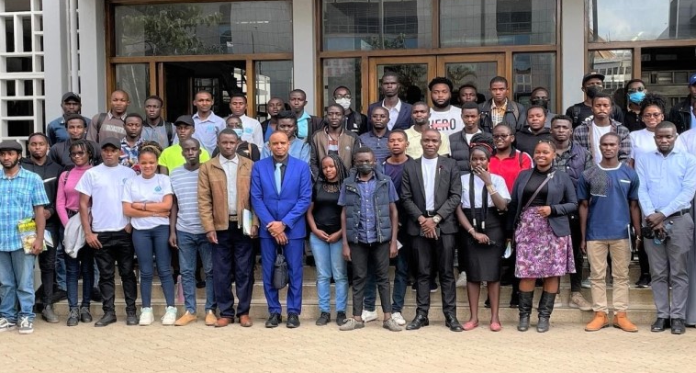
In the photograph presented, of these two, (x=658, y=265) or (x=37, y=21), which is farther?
(x=37, y=21)

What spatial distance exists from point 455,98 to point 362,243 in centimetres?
386

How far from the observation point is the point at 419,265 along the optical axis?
25.3 feet

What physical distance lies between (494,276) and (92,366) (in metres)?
3.74

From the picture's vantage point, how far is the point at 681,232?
7.45 metres

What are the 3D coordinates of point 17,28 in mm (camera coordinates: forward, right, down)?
(11583, -4858, -2331)

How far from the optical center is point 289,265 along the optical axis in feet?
25.9

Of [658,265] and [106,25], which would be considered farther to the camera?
[106,25]

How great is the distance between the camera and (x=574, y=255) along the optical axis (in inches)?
318

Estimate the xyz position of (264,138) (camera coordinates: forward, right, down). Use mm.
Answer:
(9481, -1002, -581)

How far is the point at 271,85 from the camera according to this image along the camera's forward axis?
37.7 feet

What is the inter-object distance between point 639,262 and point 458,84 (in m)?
3.69

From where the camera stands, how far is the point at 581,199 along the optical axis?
7595mm

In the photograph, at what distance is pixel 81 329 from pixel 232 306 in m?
1.54

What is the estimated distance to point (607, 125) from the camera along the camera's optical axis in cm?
820

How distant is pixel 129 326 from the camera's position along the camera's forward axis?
8.06m

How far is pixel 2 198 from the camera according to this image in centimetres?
790

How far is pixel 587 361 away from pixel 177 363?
3.40 metres

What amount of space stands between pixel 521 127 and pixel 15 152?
17.4ft

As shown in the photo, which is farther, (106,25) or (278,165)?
(106,25)

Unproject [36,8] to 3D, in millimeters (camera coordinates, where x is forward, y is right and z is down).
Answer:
(11573, -4584, -2613)
